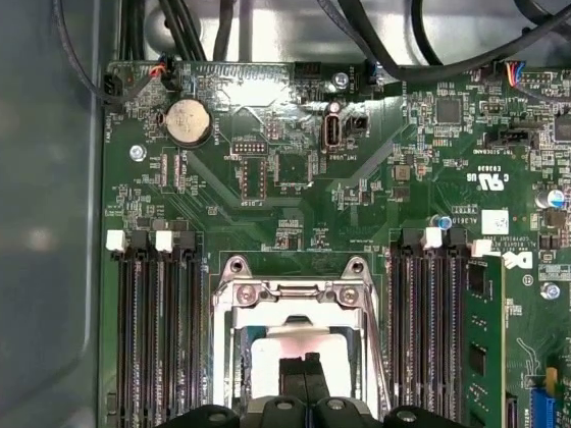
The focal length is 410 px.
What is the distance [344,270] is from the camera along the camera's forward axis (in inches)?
7.43

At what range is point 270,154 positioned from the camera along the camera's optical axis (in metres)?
0.189

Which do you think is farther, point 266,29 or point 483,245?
point 266,29

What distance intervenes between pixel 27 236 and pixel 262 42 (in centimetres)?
14.1

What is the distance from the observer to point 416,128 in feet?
0.633

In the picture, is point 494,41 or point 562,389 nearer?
point 562,389

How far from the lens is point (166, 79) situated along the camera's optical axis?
175 mm

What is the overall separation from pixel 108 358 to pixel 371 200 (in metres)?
0.141

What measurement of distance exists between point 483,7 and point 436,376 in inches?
7.36

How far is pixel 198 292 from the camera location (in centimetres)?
18.3

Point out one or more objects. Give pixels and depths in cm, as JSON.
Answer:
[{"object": "cpu cover", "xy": [297, 293], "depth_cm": 18.3}, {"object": "green motherboard", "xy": [259, 206], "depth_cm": 18.8}]

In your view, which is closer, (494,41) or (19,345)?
(19,345)

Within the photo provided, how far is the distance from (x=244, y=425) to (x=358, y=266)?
0.101 m

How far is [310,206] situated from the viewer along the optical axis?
189 mm

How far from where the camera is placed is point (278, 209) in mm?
189

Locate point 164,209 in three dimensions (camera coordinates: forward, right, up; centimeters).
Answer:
(18.6, -5.6, 0.2)

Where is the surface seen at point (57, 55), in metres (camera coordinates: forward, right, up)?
(0.150, -0.087, 0.060)

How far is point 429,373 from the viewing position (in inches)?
7.34
